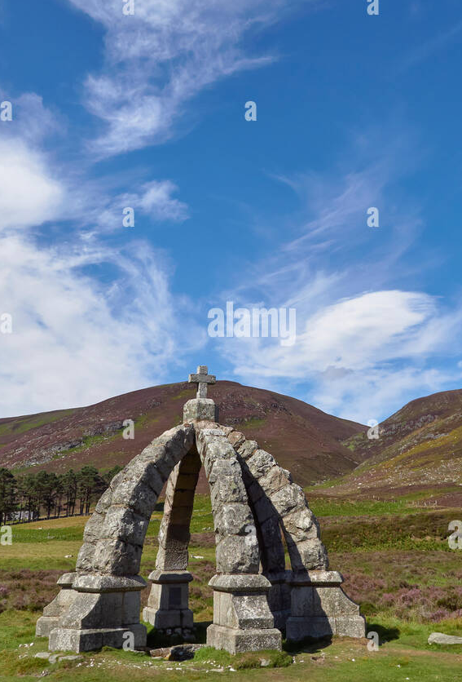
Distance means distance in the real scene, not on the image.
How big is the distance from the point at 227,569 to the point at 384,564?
916 inches

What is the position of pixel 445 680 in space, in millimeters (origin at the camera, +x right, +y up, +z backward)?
(4952, -7910, -13301)

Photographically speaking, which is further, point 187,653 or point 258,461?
point 258,461

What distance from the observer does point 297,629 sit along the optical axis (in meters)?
17.7

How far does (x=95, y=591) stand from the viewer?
1621cm

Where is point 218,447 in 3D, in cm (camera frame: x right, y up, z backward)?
(-37, -347, -1877)

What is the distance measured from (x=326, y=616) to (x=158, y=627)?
6305mm

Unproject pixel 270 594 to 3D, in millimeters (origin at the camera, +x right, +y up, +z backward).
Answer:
(1367, -8718, -19918)

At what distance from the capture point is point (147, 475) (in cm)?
1813

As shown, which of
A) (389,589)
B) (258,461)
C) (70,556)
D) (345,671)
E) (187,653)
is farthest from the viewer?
(70,556)

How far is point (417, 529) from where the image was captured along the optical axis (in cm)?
4718

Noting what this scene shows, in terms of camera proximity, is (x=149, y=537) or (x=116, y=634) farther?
(x=149, y=537)

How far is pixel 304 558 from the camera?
1832 centimetres

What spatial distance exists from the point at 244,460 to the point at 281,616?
5163mm

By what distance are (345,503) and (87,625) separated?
60.2 meters

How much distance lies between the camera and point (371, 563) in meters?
37.0

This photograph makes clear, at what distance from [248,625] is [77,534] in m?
50.5

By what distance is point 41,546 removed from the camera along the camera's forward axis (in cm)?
5433

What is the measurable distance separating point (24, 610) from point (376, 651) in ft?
51.0

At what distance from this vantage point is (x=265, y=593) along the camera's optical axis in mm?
16076

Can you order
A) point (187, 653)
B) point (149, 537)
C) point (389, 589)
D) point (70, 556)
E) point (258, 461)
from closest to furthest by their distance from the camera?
point (187, 653) < point (258, 461) < point (389, 589) < point (70, 556) < point (149, 537)

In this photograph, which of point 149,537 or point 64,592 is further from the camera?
point 149,537

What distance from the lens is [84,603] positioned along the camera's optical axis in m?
16.2
